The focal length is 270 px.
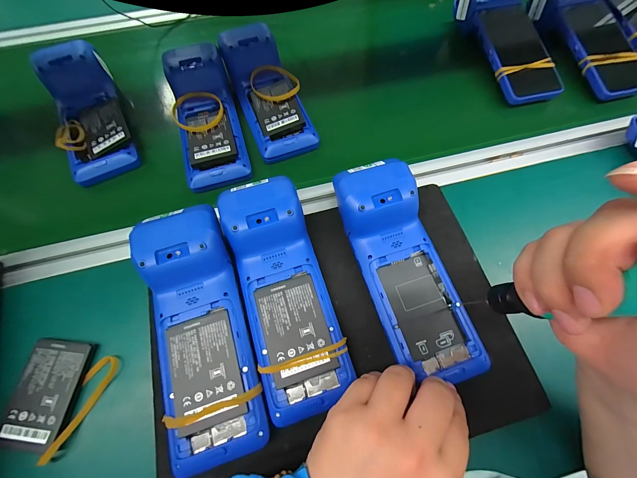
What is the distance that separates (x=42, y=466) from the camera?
235 millimetres

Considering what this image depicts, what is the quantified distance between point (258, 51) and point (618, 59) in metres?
0.523

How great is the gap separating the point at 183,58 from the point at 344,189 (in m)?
0.303

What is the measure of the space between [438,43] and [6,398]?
30.59 inches

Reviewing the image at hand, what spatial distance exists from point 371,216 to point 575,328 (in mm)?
169

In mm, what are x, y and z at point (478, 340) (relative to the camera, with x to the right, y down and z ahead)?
(148, 94, 254)

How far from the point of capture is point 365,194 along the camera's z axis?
27.2 centimetres

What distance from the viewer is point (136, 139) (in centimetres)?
37.6

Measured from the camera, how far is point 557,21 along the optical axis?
424 mm

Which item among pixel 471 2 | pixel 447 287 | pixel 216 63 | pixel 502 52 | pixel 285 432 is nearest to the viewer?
pixel 285 432

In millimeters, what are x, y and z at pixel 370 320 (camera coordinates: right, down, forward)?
(54, 83, 281)

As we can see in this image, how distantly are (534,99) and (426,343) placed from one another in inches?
15.42

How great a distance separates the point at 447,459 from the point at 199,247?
24.4 cm

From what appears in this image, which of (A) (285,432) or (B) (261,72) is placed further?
(B) (261,72)

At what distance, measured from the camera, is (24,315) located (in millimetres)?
282

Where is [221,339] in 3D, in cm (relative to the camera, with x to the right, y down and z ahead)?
(-8.8, 9.1, 24.9)

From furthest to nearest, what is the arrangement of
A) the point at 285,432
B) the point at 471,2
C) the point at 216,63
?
the point at 471,2
the point at 216,63
the point at 285,432

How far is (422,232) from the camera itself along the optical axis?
29.1 centimetres

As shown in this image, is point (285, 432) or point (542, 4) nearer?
point (285, 432)

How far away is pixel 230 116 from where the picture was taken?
1.248 feet

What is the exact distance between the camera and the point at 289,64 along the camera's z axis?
1.886 feet

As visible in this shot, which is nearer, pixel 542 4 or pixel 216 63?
pixel 216 63

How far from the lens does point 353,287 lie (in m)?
0.297
